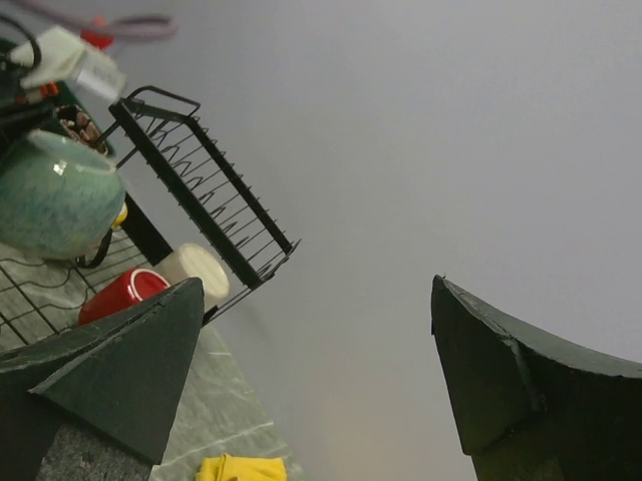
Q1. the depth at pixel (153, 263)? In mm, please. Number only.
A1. 690

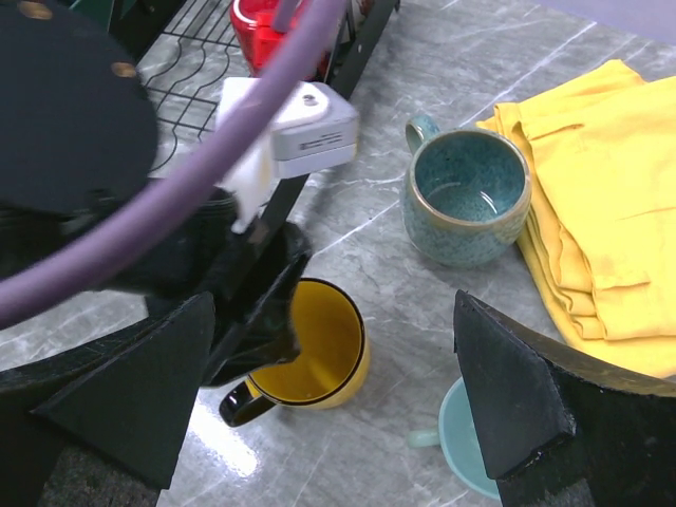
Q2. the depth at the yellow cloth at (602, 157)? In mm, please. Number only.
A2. 372

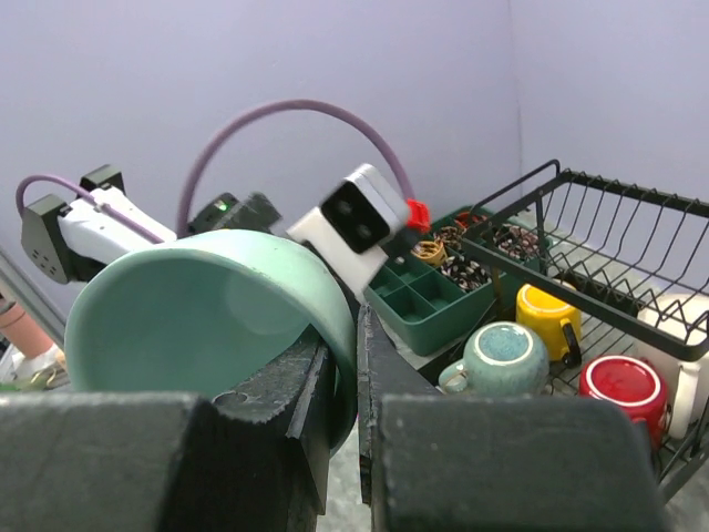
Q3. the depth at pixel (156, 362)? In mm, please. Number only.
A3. 145

